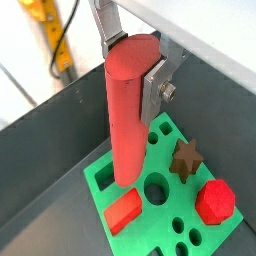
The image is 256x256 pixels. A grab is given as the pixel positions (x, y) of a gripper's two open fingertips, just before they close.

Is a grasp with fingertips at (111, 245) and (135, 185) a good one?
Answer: Yes

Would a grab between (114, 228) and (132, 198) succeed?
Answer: No

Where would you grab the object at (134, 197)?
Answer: [[117, 197], [130, 229]]

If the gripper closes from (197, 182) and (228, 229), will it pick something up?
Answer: Yes

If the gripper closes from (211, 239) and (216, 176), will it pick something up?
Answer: Yes

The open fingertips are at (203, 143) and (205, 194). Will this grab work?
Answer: No

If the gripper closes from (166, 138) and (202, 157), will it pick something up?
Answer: Yes

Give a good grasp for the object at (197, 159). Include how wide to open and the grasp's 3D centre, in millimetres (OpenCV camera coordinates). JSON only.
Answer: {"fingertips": [[167, 150], [201, 176]], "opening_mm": 75, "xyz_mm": [120, 54, 318]}

